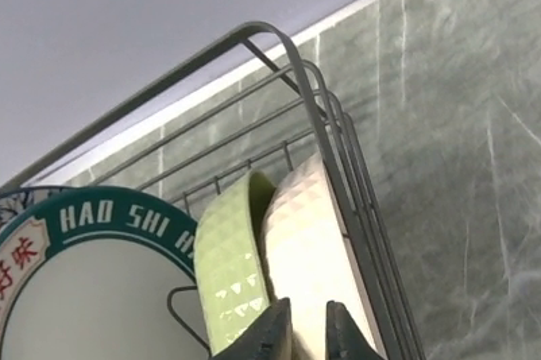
- If the two vertical halves of the frame changed places, would the part of the white plate at (78, 306) be found to the right of the centre line?
= yes
- If you stood where the camera is, facing the same way, which way, right or left, would you turn your head to look straight at the white plate at (78, 306)?
= left
